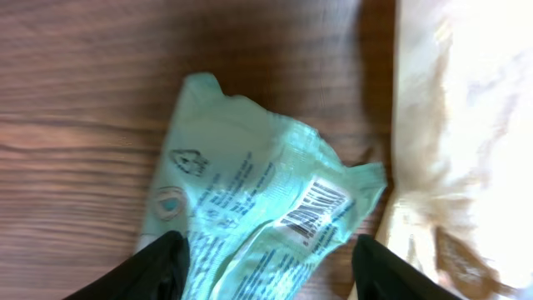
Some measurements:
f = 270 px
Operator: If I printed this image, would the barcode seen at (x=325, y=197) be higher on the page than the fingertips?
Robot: Yes.
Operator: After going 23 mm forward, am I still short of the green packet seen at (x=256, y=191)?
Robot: no
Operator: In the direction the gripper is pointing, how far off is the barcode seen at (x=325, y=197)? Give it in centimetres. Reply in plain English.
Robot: Along the tool axis, the barcode seen at (x=325, y=197) sits beyond the tool tip by 1.5 cm.
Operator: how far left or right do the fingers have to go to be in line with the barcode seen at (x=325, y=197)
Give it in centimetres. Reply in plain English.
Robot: Relative to the jaws, the side-to-side position of the barcode seen at (x=325, y=197) is 2.3 cm right.
